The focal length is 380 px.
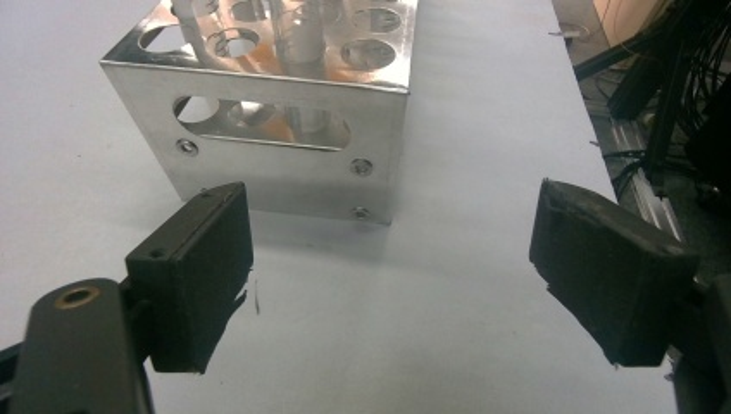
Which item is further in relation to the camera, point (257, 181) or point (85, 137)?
point (85, 137)

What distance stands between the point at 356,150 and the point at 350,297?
0.06m

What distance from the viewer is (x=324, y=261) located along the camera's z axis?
0.16 m

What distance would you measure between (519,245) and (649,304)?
0.10m

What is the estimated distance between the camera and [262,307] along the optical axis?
5.89 inches

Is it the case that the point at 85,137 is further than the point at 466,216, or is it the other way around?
the point at 85,137

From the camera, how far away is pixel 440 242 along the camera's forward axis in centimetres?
17.0

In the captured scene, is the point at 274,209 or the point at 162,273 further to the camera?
the point at 274,209

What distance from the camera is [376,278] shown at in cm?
15.9

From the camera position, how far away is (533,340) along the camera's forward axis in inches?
5.69

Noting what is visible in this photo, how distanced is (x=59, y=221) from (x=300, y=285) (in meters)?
0.12

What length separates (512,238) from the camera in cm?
17.2

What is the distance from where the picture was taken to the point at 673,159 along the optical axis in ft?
4.02

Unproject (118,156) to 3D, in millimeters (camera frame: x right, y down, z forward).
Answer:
(-131, -27, 197)

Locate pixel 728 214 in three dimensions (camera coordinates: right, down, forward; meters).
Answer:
(1.070, 0.023, 1.098)

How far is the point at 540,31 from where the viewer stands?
291mm

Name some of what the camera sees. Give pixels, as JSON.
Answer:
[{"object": "metal rack", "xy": [276, 111]}]

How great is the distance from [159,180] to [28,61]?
0.16 metres
